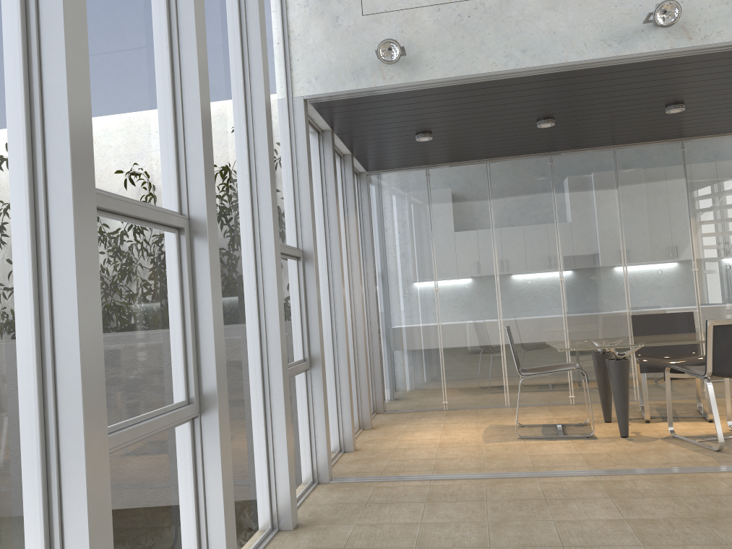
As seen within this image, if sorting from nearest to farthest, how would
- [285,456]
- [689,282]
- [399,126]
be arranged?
1. [285,456]
2. [399,126]
3. [689,282]

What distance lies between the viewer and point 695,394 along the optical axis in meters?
6.57

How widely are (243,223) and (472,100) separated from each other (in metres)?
2.33

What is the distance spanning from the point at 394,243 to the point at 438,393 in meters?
1.73

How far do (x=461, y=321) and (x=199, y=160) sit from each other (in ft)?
15.6

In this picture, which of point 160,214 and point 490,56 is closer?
point 160,214

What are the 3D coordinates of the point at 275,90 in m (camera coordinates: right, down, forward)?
(-0.60, -1.22, 4.26)

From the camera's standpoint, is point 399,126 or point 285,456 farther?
point 399,126

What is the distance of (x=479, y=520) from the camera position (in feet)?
11.3

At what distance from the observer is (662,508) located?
3.42 metres

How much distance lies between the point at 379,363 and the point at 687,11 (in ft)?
14.6

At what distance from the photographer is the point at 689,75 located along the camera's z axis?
466 cm

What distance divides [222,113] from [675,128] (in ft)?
15.8

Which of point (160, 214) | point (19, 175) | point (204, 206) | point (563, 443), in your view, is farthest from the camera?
point (563, 443)

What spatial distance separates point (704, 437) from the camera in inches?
194

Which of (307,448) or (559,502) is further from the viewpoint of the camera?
(307,448)

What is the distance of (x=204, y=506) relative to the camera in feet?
8.56

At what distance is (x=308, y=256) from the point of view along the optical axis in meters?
4.47

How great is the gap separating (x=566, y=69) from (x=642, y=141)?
281 cm

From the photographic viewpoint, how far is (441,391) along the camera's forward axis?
6.98m

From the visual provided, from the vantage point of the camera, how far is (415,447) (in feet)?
17.3

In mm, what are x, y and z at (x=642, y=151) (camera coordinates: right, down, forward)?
(2923, -1301, 6770)

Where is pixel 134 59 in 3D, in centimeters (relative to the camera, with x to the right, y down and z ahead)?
(-87, -81, 240)
